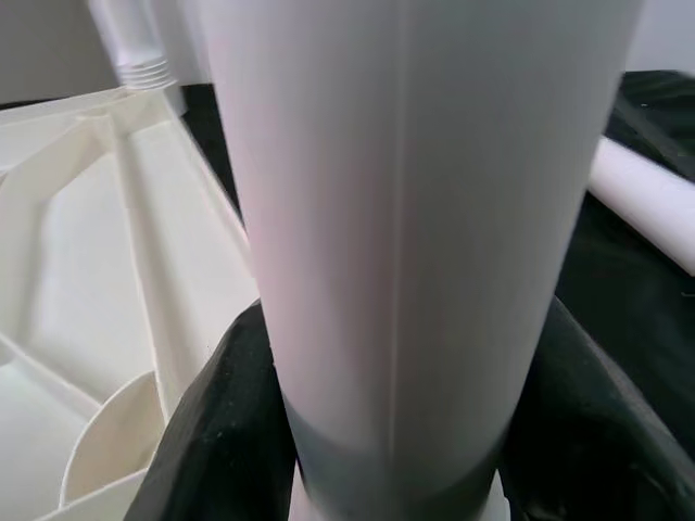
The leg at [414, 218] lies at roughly 5.1 cm from the camera.
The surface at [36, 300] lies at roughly 23.1 cm from the camera.
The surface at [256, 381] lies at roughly 6.1 cm from the camera.
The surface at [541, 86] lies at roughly 4.6 cm from the camera.
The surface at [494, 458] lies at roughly 6.3 cm from the camera.
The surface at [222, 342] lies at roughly 6.9 cm from the camera.
